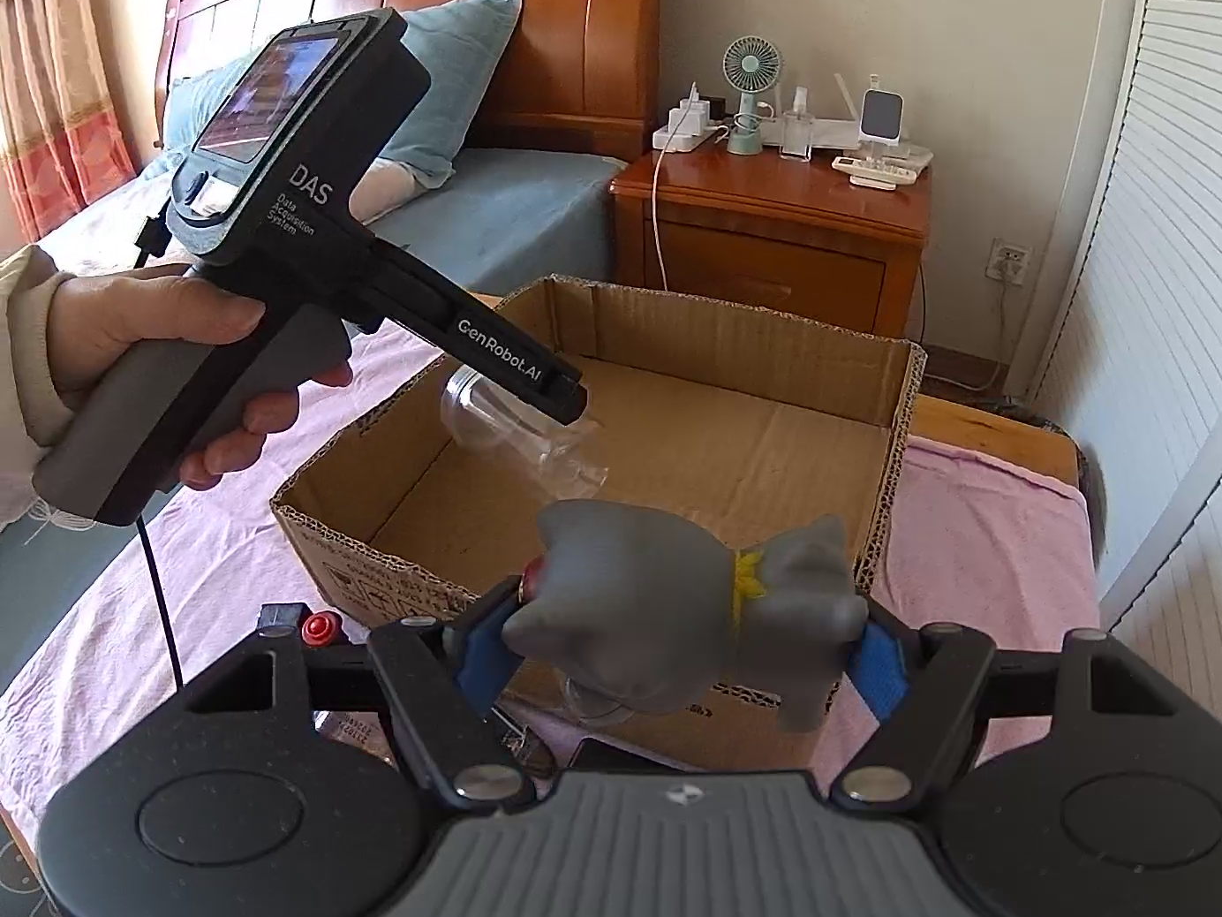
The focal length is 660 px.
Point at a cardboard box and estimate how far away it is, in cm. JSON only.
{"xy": [748, 421], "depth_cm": 40.6}
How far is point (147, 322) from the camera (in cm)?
14.0
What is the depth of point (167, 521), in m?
0.342
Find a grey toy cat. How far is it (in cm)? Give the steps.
Location: (644, 609)
Edge pixels: (534, 598), (863, 628)
Size in the image = sqrt((863 - 534)**2 + (628 - 598)**2) = 330 px
True size ~ 6.0 cm
Depth = focal length * true size / size in the image = 660 * 6.0 / 330 = 12.0 cm
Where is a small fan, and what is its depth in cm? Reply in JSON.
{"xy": [752, 63], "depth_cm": 96.9}
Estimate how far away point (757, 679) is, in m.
0.124
